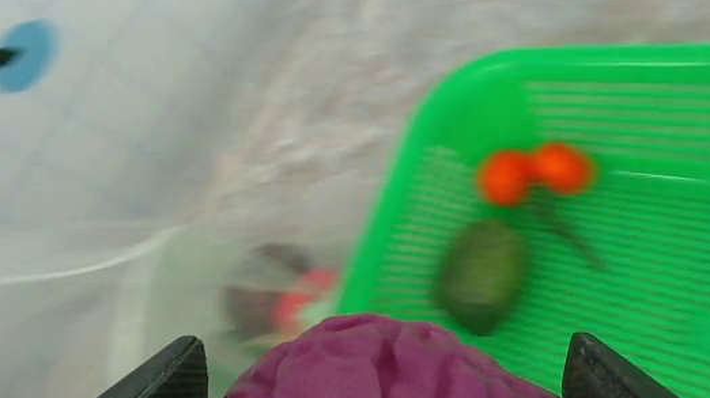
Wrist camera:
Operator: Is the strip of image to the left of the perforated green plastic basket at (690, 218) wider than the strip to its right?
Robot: yes
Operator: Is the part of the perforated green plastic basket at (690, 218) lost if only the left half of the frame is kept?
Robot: yes
